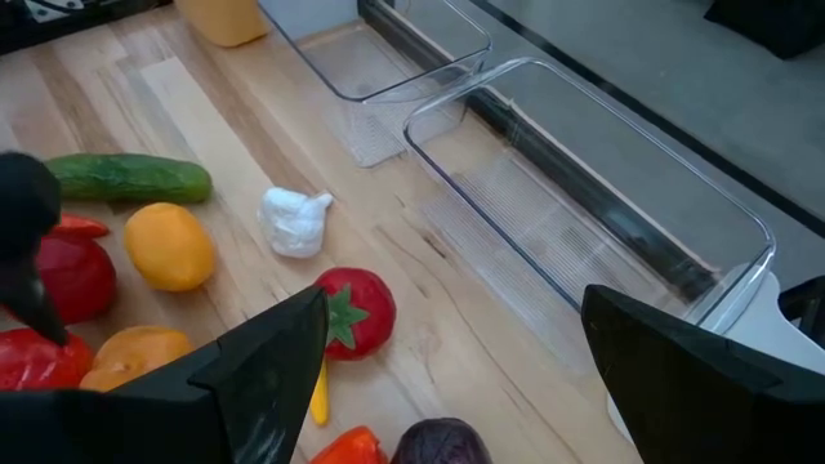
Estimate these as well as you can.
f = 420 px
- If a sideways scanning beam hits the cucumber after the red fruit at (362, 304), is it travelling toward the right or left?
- Left.
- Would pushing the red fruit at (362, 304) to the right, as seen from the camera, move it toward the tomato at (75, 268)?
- No.
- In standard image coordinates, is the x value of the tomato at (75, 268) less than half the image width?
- Yes.
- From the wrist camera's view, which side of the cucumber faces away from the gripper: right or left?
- Left.
